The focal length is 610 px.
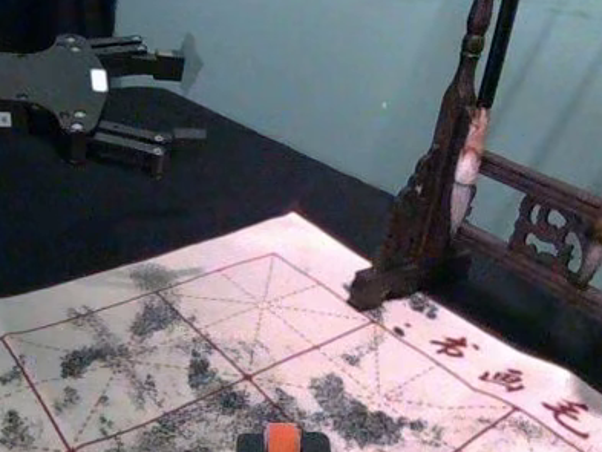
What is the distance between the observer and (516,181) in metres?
0.34

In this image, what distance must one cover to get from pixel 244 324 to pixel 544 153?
9.95 inches

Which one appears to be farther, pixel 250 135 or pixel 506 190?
pixel 250 135

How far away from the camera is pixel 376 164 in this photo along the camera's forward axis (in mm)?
568

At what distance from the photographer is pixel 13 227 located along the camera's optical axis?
1.432 feet

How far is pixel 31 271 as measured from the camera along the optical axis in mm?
385

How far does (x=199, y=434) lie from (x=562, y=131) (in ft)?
1.06

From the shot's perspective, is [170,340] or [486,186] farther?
[486,186]

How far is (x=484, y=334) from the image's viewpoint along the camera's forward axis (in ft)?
1.23

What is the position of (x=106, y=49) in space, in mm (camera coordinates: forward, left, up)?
(358, 117, 105)

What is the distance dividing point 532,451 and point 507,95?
0.27 meters

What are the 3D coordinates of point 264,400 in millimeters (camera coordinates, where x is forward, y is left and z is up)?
(303, 19, -89)

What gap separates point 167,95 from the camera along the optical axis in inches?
31.17

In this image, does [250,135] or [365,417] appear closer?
[365,417]

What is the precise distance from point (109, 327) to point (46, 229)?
138 mm

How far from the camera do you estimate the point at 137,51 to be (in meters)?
0.36

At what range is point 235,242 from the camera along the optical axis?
450 millimetres

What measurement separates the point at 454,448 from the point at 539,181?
0.14 m

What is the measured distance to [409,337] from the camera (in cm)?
36.4

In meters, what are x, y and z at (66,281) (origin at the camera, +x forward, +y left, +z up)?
(0.383, 0.153, -0.036)

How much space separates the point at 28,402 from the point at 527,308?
30.9 cm

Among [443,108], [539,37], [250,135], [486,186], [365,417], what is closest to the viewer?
[365,417]

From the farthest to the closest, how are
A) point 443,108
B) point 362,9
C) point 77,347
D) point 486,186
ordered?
point 362,9
point 486,186
point 443,108
point 77,347
